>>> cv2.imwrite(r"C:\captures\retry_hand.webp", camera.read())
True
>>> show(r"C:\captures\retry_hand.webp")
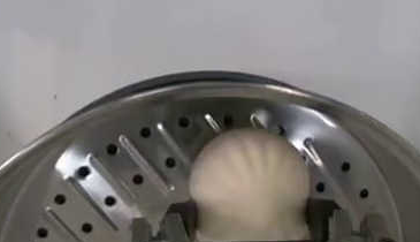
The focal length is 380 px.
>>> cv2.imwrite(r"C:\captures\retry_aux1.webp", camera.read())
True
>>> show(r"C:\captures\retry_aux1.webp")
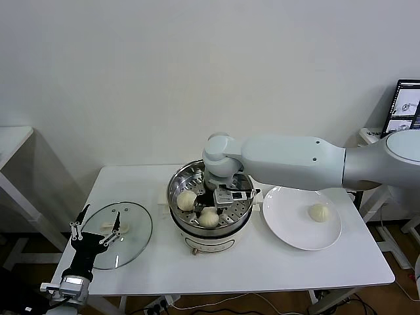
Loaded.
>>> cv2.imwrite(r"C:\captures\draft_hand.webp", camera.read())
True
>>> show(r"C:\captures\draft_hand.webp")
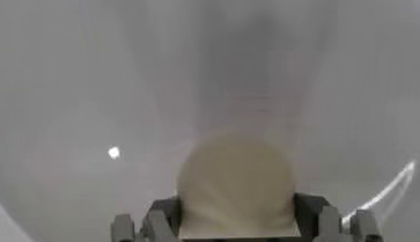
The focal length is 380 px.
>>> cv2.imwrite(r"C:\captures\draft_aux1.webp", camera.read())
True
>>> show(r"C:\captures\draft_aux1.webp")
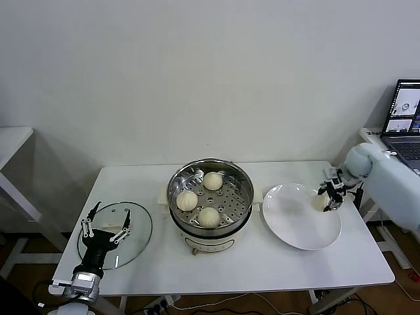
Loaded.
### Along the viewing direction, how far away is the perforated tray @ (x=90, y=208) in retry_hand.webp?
It's roughly 24.7 cm from the lens.

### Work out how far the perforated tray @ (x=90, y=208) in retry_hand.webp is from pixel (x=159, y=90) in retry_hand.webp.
approx 11.7 cm

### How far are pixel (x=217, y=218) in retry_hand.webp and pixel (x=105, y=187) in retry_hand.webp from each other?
Straight line: 7.7 cm.

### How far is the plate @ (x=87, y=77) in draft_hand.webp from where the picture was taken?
24.8 cm or so.

